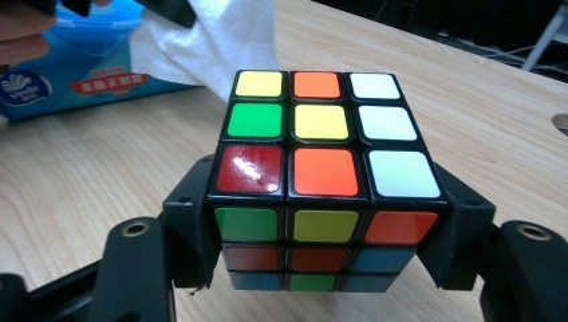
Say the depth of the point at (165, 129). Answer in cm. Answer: I'd say 24.2 cm.
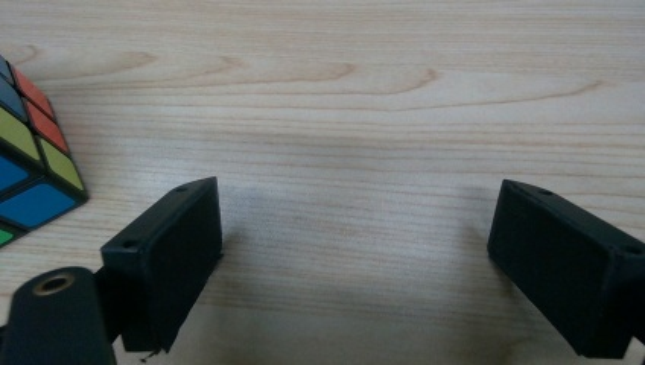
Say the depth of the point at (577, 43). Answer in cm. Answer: I'd say 14.0 cm.
